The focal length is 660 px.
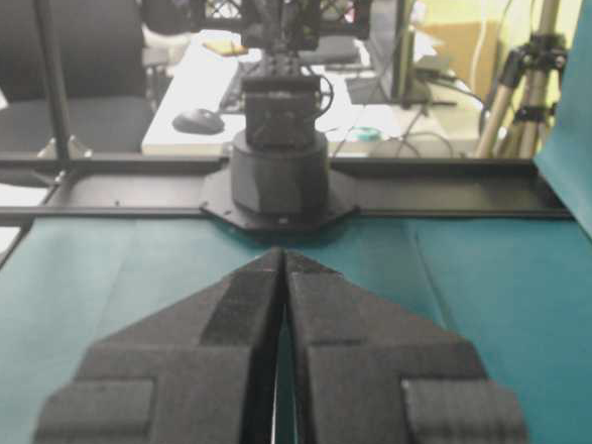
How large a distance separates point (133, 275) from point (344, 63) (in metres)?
1.083

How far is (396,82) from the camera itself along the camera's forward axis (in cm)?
138.5

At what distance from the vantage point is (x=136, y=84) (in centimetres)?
165.9

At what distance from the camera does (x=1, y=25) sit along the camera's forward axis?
1.528 m

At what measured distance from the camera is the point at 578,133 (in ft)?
2.297

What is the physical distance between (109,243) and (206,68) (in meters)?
0.936

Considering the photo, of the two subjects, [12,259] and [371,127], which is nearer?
[12,259]

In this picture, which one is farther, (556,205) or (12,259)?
(556,205)

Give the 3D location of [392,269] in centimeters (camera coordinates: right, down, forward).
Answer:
(9.0, 4.5, 61.1)

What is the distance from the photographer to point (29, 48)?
1569mm

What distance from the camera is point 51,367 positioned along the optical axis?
0.498m

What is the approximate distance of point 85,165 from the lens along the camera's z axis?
0.820 m

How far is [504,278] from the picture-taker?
23.87 inches

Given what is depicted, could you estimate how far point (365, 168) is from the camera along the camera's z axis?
817 millimetres

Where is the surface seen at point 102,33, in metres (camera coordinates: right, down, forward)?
(-0.463, -0.450, 1.565)

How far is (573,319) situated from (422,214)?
0.667 feet

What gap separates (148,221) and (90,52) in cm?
102.4

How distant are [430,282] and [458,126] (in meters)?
0.723

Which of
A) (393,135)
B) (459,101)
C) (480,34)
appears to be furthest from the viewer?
(480,34)

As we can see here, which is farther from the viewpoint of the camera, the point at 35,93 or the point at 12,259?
the point at 35,93

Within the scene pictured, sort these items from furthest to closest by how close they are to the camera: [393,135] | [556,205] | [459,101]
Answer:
[459,101] > [393,135] > [556,205]

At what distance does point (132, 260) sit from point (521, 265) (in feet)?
1.222

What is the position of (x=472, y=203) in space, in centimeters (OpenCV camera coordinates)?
(20.0, -2.1, 74.7)
